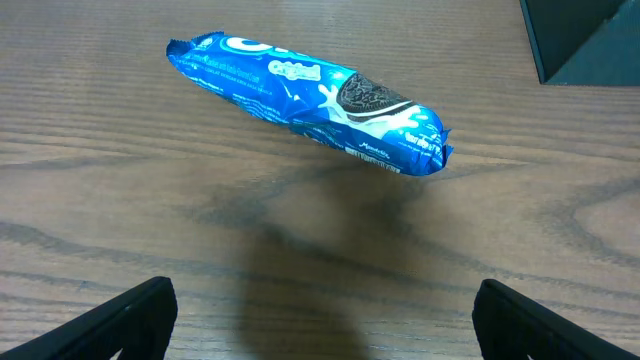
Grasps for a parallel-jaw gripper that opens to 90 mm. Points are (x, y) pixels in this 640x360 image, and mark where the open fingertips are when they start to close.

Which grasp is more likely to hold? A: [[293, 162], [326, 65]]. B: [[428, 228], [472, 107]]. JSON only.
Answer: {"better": "A", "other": "off_balance"}

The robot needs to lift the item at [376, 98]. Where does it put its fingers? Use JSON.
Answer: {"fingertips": [[265, 161], [323, 57]]}

